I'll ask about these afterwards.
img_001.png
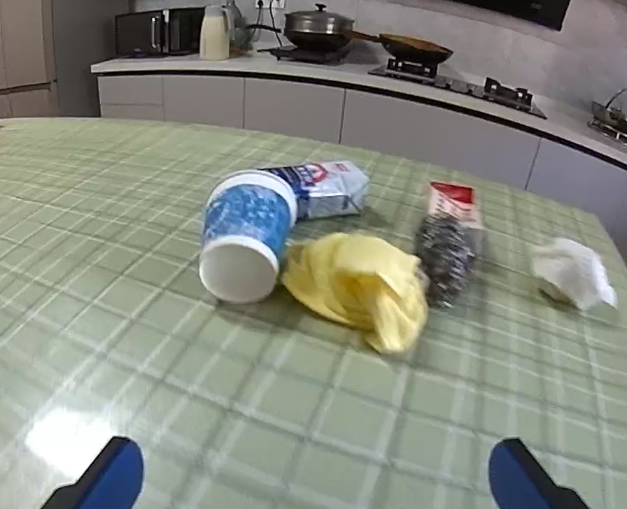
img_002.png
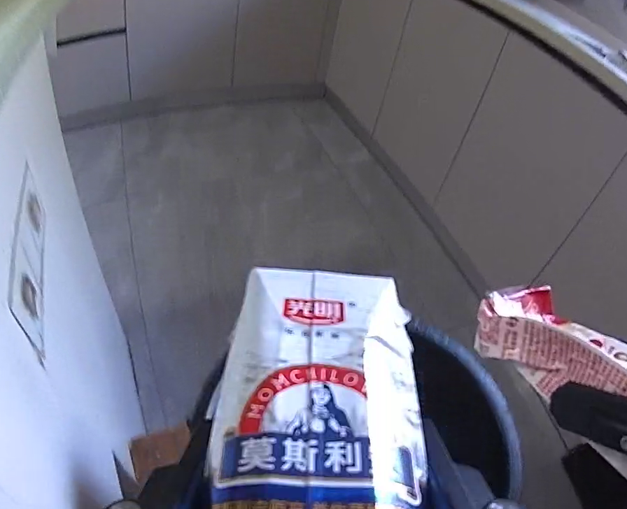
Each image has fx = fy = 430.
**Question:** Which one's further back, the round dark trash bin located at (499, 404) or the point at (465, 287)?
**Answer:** The point at (465, 287)

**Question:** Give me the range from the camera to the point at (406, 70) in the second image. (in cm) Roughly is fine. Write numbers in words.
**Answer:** One hundred thirty-two centimetres

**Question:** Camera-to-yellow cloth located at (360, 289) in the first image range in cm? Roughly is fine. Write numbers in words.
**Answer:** Twenty-six centimetres

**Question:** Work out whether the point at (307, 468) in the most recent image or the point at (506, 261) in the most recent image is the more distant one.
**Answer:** The point at (506, 261) in the most recent image

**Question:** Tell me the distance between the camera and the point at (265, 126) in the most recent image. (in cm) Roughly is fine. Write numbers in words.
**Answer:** One hundred seventy-two centimetres

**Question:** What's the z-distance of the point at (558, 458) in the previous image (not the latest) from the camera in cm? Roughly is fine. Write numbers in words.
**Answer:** Twenty centimetres

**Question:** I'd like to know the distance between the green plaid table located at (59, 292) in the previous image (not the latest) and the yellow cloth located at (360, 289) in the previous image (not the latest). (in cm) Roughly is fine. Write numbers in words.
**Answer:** Twenty-two centimetres

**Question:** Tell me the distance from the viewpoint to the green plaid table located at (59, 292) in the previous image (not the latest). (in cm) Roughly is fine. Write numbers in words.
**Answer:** Twenty-eight centimetres

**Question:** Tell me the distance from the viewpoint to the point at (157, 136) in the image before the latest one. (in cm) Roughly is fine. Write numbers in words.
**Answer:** Fifty-nine centimetres

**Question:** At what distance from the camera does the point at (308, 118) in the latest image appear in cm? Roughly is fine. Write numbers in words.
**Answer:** One hundred eighty-one centimetres

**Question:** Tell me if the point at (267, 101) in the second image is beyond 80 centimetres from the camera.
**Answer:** Yes

